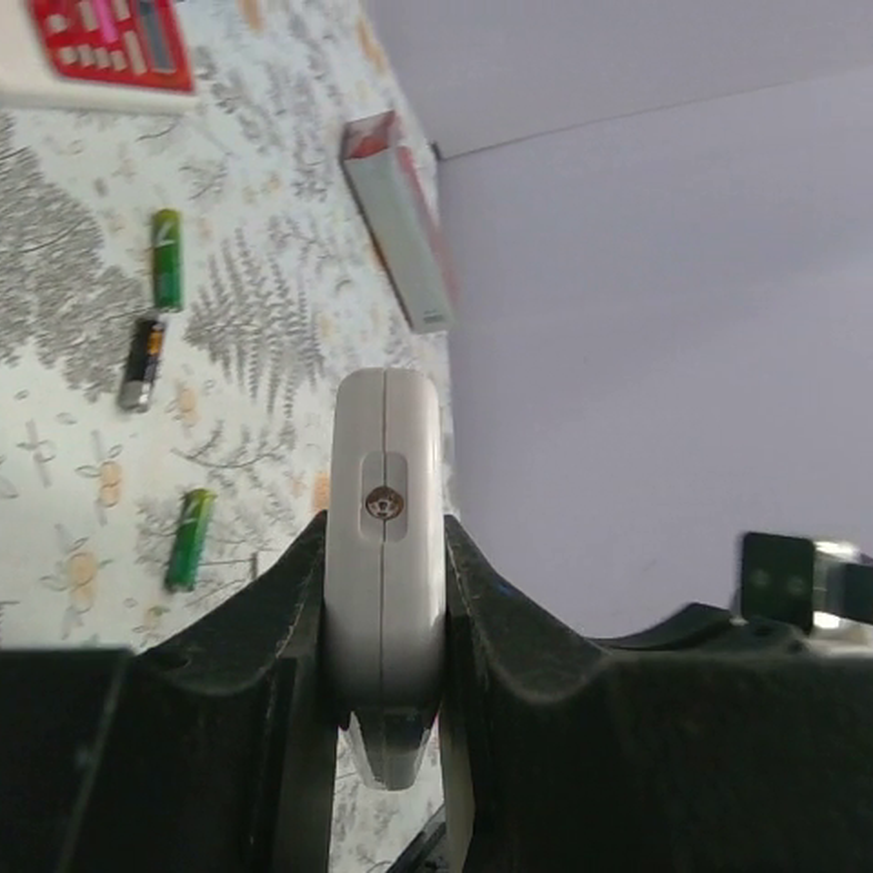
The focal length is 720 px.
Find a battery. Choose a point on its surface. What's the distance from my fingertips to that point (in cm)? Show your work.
Where the fingertips would meet: pixel (388, 529), depth ≈ 14.9 cm
Battery: pixel (197, 501), depth ≈ 29.8 cm
Ahead = object depth - fingertip depth = 29.8 - 14.9 = 14.9 cm
Right of the fingertips ≈ -8.1 cm
Down from the fingertips ≈ 0.6 cm
Distance = √(ahead² + right² + down²) = √(14.9² + (-8.1)² + 0.6²) = 17.0 cm
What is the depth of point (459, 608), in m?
0.093
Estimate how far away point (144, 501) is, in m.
0.274
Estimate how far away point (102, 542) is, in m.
0.249
